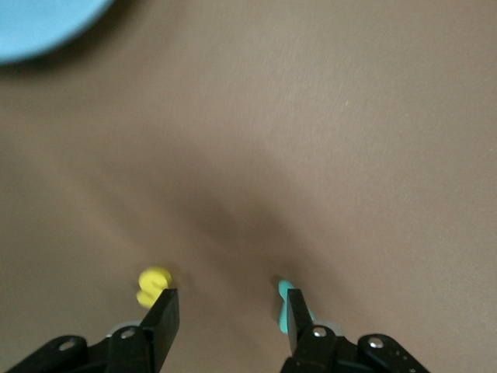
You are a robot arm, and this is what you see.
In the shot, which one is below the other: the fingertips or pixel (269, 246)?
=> The fingertips.
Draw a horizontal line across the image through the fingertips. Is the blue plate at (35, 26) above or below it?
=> Above.
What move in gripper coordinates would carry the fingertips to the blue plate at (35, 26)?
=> Left: 11.7 cm, up: 15.7 cm and forward: 2.6 cm.
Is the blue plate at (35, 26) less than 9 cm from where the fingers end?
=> No.
